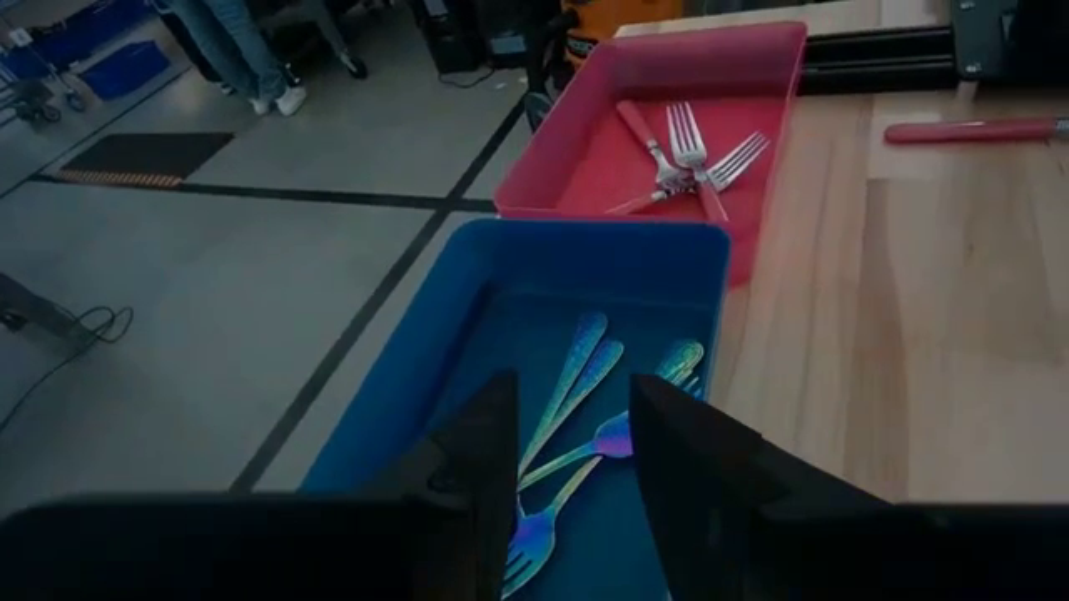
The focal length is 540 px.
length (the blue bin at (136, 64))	55.8 cm
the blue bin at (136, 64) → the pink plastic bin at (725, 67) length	510.5 cm
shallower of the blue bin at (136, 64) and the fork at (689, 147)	the fork
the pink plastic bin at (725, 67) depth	49.4 cm
